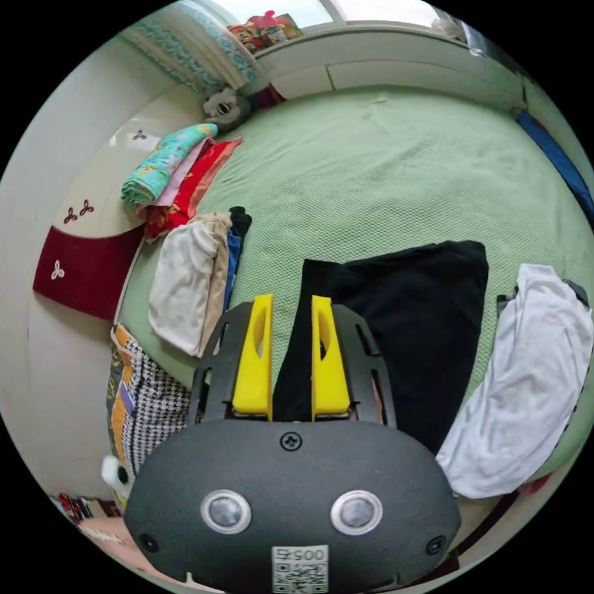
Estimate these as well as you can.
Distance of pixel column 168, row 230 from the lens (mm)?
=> It's 689mm away.
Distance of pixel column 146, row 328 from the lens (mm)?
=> It's 566mm away.
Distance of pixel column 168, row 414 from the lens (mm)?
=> It's 619mm away.
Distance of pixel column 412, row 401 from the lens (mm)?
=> It's 212mm away.
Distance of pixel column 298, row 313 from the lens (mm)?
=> It's 328mm away.
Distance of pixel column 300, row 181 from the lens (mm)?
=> It's 448mm away.
